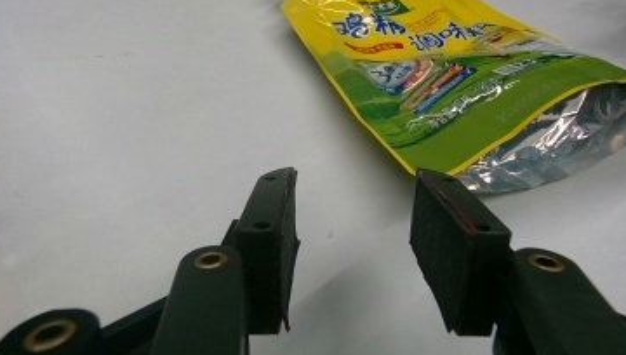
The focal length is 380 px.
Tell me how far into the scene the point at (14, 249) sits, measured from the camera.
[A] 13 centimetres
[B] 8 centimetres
A
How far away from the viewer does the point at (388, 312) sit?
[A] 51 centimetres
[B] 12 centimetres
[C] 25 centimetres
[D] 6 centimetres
B
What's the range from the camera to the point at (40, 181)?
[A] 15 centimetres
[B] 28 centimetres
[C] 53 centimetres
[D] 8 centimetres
A
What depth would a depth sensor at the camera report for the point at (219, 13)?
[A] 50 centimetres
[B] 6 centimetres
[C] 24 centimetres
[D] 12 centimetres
C
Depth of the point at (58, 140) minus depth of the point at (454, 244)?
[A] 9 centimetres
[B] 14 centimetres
A
